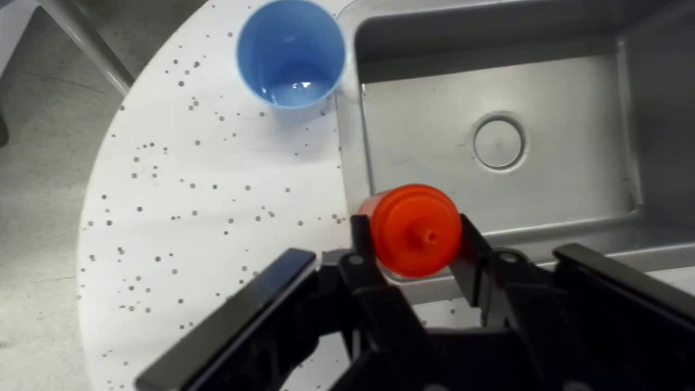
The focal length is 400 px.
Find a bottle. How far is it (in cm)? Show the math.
Location: (411, 212)
Endpoints: (397, 187), (433, 273)
Span in pixels = √((433 − 397)² + (273 − 187)²) = 93 px
Real span ≈ 3.5 cm
Depth = focal length × real span / span in pixels = 400 × 3.5 / 93 = 15.1 cm
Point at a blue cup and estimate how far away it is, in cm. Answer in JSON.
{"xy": [290, 46], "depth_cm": 22.0}
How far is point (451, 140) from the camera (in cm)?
30.3
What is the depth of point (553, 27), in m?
0.279
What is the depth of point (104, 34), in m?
0.788
